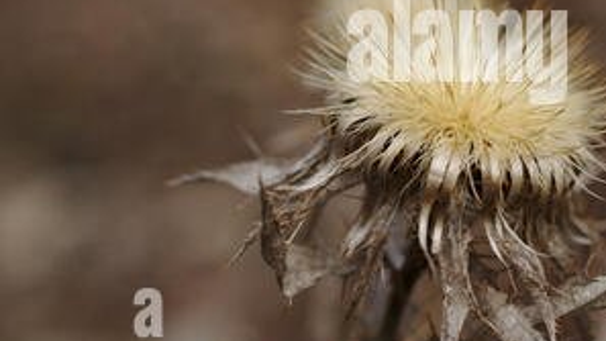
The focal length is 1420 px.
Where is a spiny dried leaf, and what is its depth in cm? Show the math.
Position in the image: (258, 172)
Edges: (168, 184), (327, 150)
Span in the image = √((327 - 168)² + (184 - 150)²) = 163 px
Real span ≈ 1.4 cm
Depth = focal length · real span / span in the image = 1420 · 1.4 / 163 = 12.2 cm
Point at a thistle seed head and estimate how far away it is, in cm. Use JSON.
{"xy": [462, 105], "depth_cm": 11.5}
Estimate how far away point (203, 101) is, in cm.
21.2
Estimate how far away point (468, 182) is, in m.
0.115
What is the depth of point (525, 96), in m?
0.117
